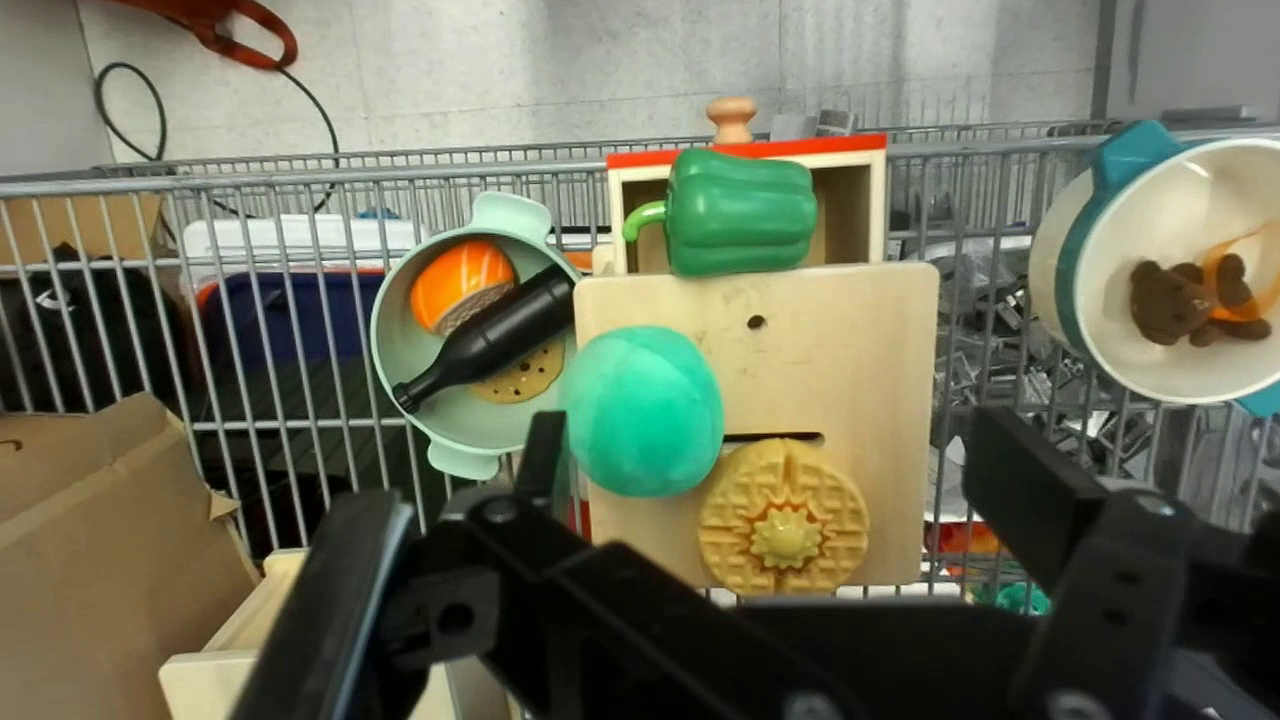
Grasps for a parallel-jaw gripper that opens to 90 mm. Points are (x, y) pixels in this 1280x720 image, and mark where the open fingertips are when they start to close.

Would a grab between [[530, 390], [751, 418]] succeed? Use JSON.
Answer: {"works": true}

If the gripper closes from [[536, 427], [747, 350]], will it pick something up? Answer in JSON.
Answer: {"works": true}

